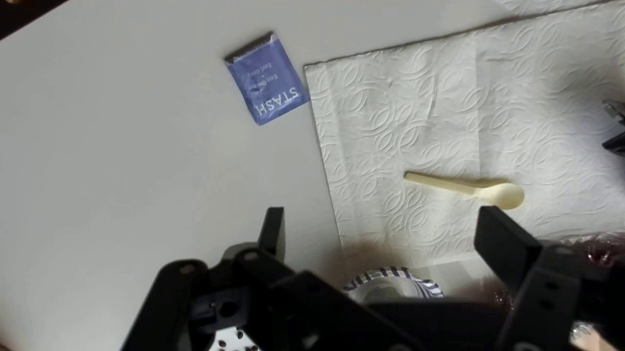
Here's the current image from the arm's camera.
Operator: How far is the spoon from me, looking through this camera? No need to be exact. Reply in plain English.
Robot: Approximately 42 cm.
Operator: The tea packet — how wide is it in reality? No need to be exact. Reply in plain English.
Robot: That'd be about 6 cm.
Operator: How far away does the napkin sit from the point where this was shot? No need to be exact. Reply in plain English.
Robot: The depth is 39 cm.
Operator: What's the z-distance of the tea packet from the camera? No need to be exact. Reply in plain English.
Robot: Close to 37 cm.
